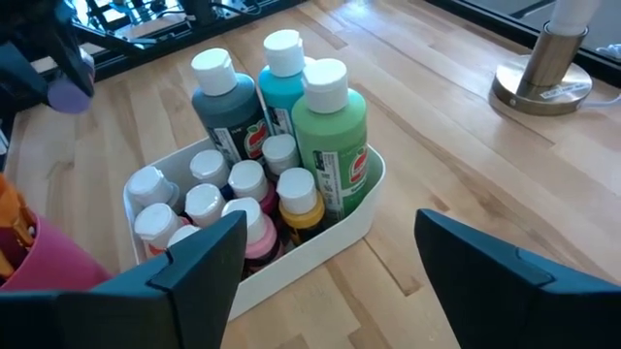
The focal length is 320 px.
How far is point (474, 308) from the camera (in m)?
0.08
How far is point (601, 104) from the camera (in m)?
0.35
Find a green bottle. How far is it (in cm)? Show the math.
Pixel: (328, 112)
Edge pixels: (298, 141), (366, 141)
Span in the image = 366 - 298 = 68 px
True span: about 4.5 cm
Depth = focal length * true span / span in the image = 320 * 4.5 / 68 = 21.2 cm
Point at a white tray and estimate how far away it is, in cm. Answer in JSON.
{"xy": [298, 262], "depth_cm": 25.5}
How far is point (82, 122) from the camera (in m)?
0.48
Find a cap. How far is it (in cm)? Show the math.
Pixel: (212, 63)
Edge pixels: (207, 51), (221, 94)
Span in the image = sqrt((221 - 207)^2 + (94 - 51)^2) = 45 px
True span: about 3.1 cm
Depth = focal length * true span / span in the image = 320 * 3.1 / 45 = 22.0 cm
